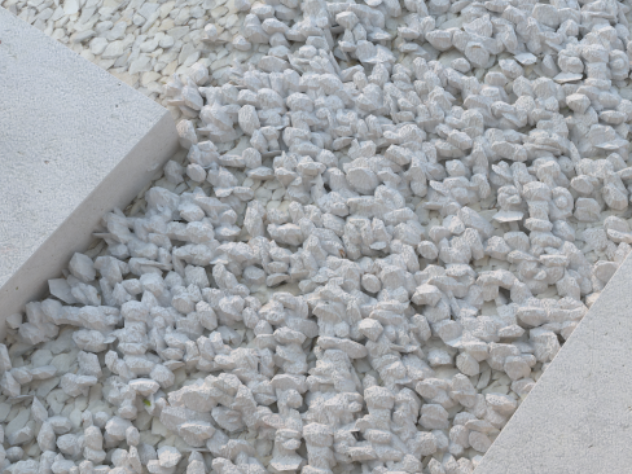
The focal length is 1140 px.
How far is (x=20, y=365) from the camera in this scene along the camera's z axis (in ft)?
6.79

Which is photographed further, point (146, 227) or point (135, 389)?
point (146, 227)

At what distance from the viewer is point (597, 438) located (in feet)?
6.01

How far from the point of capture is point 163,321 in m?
2.05

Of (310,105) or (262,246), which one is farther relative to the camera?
(310,105)

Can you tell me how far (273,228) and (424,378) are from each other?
401 millimetres

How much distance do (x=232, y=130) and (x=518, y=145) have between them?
55cm

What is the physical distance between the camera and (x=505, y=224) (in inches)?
83.0

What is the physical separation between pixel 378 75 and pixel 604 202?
19.7 inches

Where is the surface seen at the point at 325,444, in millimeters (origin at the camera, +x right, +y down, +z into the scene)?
(15, 346, 1894)

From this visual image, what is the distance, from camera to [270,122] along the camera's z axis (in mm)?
2228

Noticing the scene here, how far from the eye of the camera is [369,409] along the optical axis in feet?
6.33

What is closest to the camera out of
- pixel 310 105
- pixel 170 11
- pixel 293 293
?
pixel 293 293

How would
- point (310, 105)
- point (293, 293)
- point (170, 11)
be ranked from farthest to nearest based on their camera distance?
1. point (170, 11)
2. point (310, 105)
3. point (293, 293)

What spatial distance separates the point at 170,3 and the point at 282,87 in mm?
333

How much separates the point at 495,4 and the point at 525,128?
0.89 ft

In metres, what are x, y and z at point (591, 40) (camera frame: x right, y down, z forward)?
(0.54, -0.39, 2.26)

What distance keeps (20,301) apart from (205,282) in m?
0.32

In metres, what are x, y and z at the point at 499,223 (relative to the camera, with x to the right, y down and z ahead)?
(0.34, -0.03, 2.11)

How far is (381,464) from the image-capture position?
1880 mm

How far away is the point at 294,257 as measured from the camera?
2.08m

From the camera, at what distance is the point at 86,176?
83.1 inches

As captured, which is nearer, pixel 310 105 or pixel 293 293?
pixel 293 293
